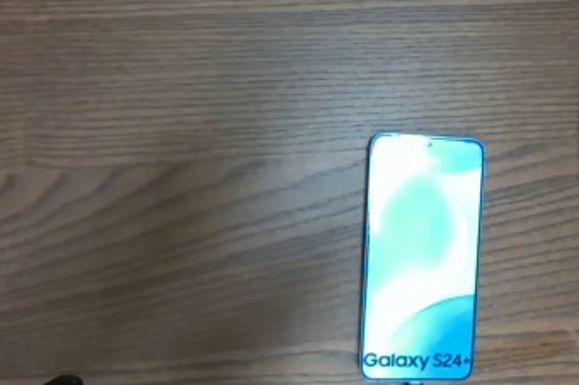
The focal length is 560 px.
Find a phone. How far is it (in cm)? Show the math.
Position in the image: (428, 169)
Edge pixels: (415, 380), (428, 136)
Size in pixels = sqrt((428 - 415)**2 + (380 - 136)**2) = 244 px
Real size ~ 15.6 cm
Depth = focal length * real size / size in pixels = 560 * 15.6 / 244 = 35.8 cm
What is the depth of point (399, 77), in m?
0.358
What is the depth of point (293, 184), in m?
0.349
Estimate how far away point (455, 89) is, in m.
0.363
